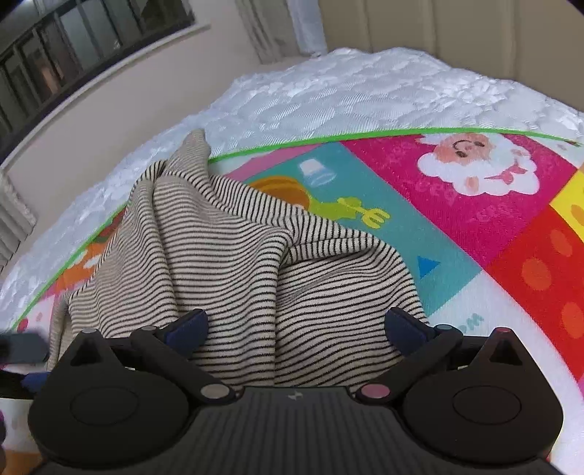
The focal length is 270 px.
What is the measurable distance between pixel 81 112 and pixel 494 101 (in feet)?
4.894

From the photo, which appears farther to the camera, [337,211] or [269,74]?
[269,74]

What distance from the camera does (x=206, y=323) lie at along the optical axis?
13.2cm

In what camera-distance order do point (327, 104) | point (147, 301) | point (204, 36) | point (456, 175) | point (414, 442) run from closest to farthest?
point (414, 442)
point (147, 301)
point (456, 175)
point (327, 104)
point (204, 36)

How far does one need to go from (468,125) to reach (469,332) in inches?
9.67

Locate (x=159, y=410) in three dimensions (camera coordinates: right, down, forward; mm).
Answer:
(-29, 35, 45)

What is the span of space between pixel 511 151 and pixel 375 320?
212mm

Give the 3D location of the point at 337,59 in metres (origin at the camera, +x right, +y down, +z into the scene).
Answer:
(0.094, -0.428, 0.512)

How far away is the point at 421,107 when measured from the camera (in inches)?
11.39

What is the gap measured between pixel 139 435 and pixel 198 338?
82 millimetres

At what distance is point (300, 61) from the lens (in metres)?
1.105

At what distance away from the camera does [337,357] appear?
12.1 centimetres

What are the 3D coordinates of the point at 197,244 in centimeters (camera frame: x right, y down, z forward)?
(-6.4, -0.1, 16.9)

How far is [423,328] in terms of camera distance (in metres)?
0.092

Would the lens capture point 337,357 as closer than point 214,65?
Yes

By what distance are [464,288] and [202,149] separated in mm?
246

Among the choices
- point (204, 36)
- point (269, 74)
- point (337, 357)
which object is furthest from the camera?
point (204, 36)

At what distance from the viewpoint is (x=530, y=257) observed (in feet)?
0.397

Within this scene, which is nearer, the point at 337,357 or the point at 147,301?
the point at 337,357

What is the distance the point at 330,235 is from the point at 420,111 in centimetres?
24.0

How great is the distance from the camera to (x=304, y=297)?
0.479ft

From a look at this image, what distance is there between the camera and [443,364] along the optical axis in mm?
68

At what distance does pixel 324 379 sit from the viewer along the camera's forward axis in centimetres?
11.6
